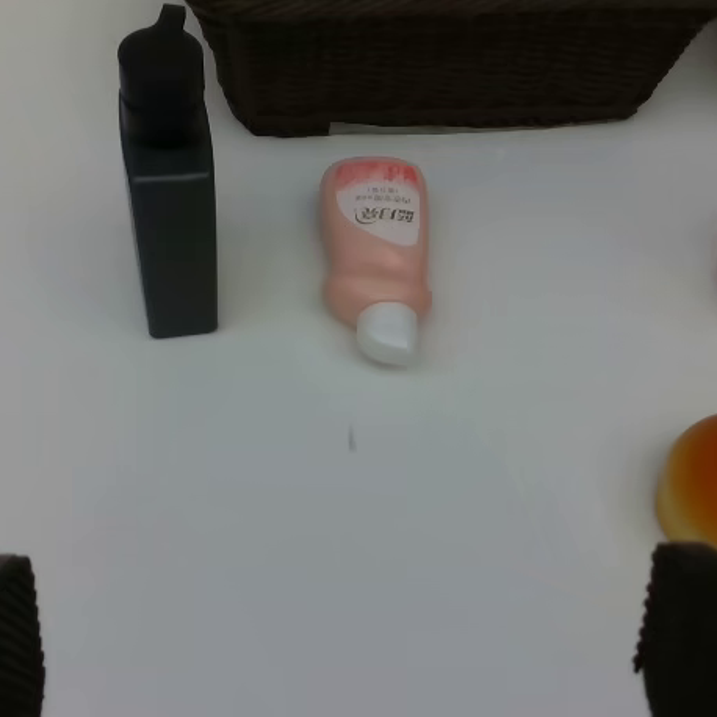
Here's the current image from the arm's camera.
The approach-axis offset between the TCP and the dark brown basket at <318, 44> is 39 centimeters.
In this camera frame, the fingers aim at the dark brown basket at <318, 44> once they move up.
